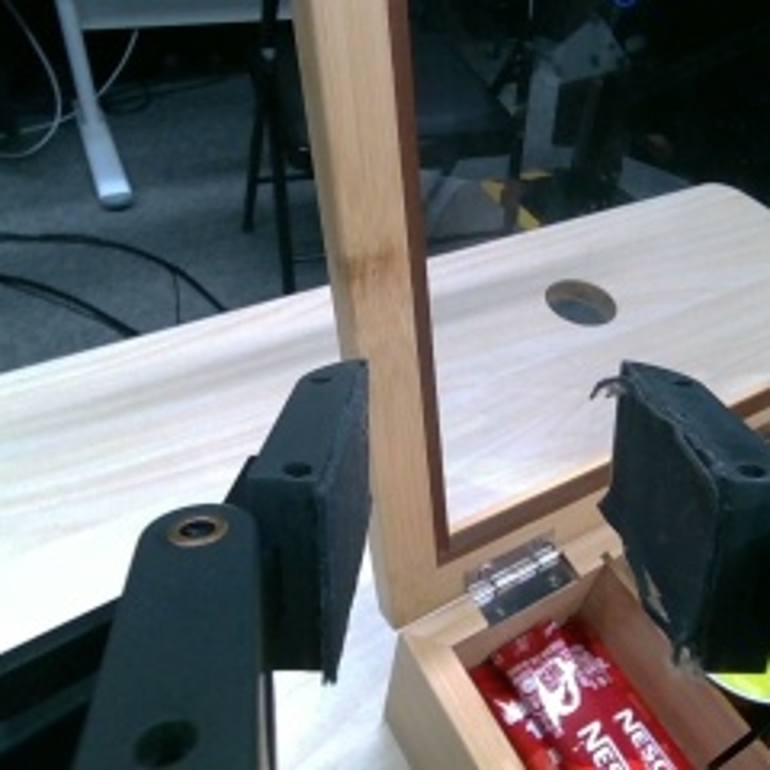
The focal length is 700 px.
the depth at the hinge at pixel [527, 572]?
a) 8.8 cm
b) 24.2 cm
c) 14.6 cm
b
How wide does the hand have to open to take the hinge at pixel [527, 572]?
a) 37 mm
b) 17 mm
b
